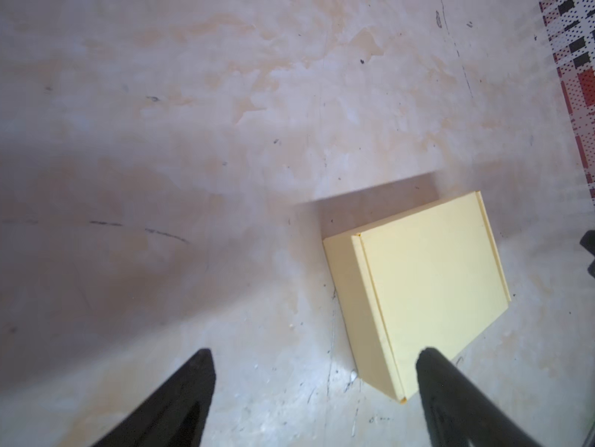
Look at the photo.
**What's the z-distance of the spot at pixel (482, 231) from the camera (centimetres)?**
about 21.2 cm

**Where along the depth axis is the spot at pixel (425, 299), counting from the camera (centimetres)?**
about 17.2 cm

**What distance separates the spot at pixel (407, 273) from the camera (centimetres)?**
about 16.9 cm

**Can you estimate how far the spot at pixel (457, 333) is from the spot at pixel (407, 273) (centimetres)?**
about 6.5 cm

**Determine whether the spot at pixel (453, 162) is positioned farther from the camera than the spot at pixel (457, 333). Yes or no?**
yes

